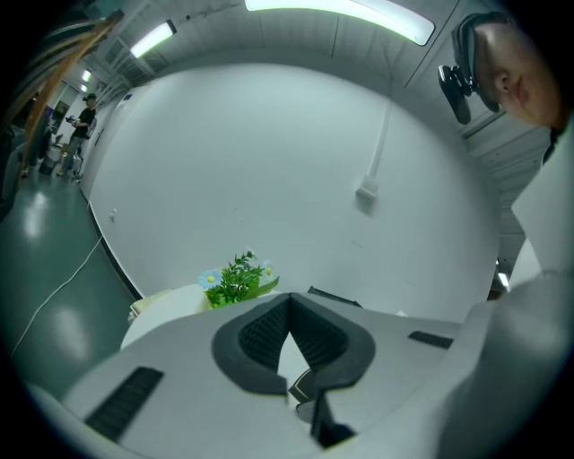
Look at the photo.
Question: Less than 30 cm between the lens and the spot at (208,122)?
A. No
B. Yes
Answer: A

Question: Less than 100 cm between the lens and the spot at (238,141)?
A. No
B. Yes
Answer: B

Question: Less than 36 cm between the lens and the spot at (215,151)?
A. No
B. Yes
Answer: A

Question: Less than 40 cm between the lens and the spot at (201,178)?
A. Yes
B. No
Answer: B

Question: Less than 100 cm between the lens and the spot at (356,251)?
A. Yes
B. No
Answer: A

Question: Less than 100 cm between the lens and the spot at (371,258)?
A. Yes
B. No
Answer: A

